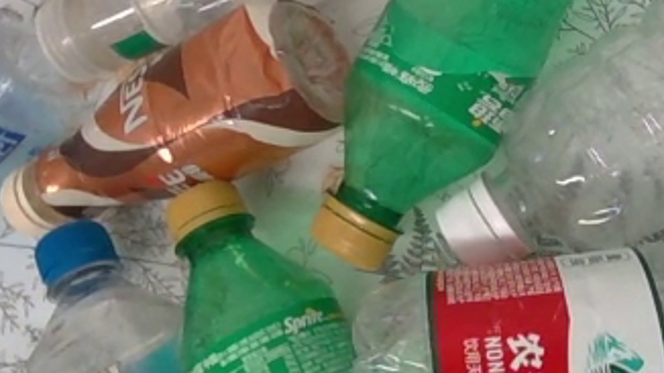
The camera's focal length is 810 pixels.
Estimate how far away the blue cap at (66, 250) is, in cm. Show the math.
Physical size ≈ 2.9 cm
Opposite edges: (37, 261), (108, 236)
Apparent size = √((108 − 37)² + (261 − 236)²) = 75 px
Distance from the camera = focal length × physical size ÷ apparent size = 810 × 2.9 ÷ 75 = 31.3 cm
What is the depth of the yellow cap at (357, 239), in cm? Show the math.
Physical size ≈ 2.9 cm
Opposite edges: (316, 217), (388, 256)
Apparent size = √((388 − 316)² + (256 − 217)²) = 82 px
Distance from the camera = focal length × physical size ÷ apparent size = 810 × 2.9 ÷ 82 = 28.6 cm
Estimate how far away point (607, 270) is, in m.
0.236
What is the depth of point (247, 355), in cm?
26.3
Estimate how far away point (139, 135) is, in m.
0.304
